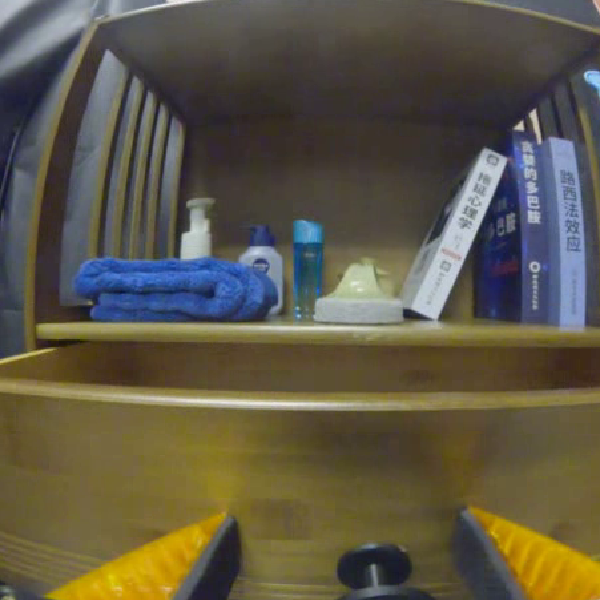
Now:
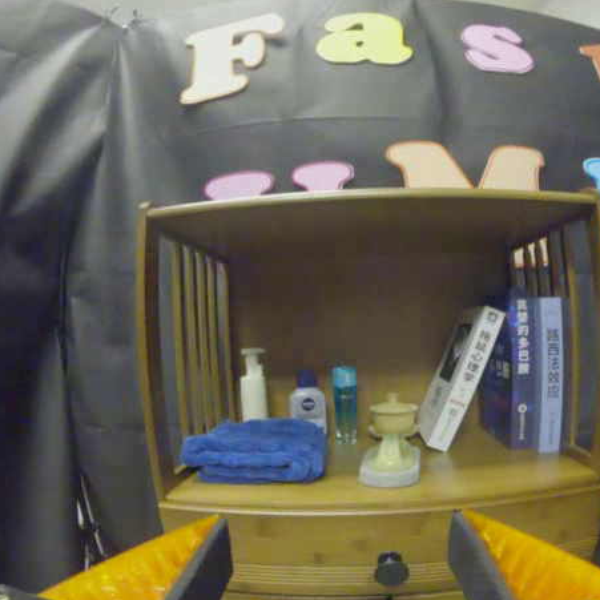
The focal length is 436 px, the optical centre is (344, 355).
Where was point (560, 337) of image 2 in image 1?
[577, 181]
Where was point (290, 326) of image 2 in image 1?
[251, 189]
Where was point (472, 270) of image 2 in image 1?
[467, 144]
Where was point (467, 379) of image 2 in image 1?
[463, 226]
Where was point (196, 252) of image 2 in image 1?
[149, 91]
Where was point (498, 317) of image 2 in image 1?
[499, 161]
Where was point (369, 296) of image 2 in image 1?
[344, 161]
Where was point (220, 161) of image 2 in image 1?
hidden
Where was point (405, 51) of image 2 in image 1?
out of view
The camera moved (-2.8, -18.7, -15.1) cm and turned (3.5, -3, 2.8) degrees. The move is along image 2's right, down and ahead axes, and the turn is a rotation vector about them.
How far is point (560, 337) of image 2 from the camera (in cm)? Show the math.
Same point in image 1: (577, 181)
Lens distortion: too large to triangulate
Depth by eye: about 56.5 cm
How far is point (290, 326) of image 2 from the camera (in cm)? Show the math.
Same point in image 1: (251, 189)
Lens distortion: too large to triangulate
Depth by eye: about 80.2 cm
